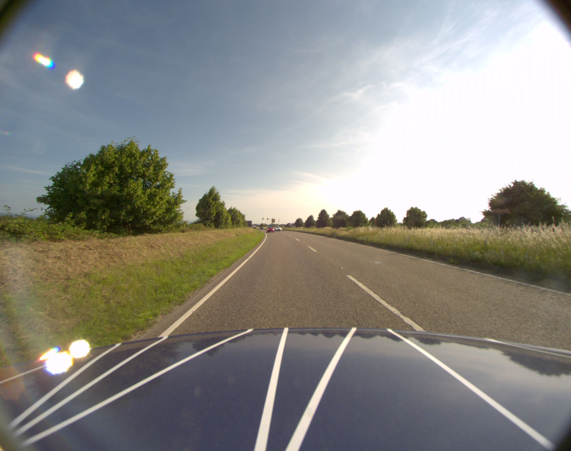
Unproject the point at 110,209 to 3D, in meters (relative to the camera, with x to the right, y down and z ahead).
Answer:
(-8.21, -0.85, 9.32)

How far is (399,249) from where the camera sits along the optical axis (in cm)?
1084

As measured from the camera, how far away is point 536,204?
2078 cm

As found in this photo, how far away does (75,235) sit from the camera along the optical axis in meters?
7.12

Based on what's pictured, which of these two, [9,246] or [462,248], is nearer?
[9,246]

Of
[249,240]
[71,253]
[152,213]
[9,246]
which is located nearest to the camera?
[71,253]

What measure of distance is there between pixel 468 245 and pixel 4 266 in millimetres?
12885

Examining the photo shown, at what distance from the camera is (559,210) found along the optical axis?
1989 centimetres

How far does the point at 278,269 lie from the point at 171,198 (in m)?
8.34

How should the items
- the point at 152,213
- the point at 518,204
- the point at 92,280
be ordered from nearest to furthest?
the point at 92,280 < the point at 152,213 < the point at 518,204

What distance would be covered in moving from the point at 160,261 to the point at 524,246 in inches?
488

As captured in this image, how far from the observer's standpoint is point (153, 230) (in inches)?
386

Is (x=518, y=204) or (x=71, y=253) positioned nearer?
(x=71, y=253)

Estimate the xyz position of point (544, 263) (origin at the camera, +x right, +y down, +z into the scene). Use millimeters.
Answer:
(6793, 948, 5290)

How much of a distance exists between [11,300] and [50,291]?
1.49 feet

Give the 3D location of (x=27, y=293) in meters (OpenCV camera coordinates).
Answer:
(-4.15, 1.06, 3.21)

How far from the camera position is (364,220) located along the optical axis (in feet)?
215

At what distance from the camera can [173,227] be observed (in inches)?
414

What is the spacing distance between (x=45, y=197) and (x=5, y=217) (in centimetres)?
316

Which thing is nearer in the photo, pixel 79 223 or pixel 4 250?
pixel 4 250

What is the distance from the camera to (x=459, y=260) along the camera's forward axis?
726cm

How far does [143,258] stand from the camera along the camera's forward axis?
6.08 m

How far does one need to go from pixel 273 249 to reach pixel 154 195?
777cm
